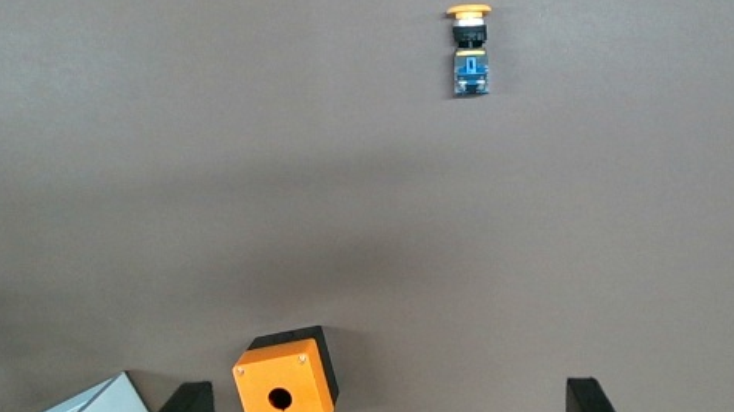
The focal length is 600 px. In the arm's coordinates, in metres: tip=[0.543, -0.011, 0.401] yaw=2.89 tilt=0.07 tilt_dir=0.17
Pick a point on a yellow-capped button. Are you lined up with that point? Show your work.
Yellow-capped button: pixel (467, 54)
Spot straight below the gripper: (440, 175)
Gap right in the picture ≈ 0.025 m
Gap up in the picture ≈ 0.111 m
Picture right, in the arm's axes = (cos(yaw), sin(yaw)) = (cos(2.89), sin(2.89)) = (-0.969, 0.249)
Picture up, in the arm's axes = (-sin(yaw), cos(yaw)) = (-0.249, -0.969)
Move = gap right * picture right + gap up * picture up = 0.025 * (-0.969, 0.249) + 0.111 * (-0.249, -0.969) = (-0.052, -0.101) m
Goal = tip + move = (0.543, -0.011) + (-0.052, -0.101) = (0.491, -0.112) m
Length of the move = sqrt((-0.052)^2 + (-0.101)^2) = 0.114 m
Lined up (within 0.02 m)? 0.114 >= 0.02, so no
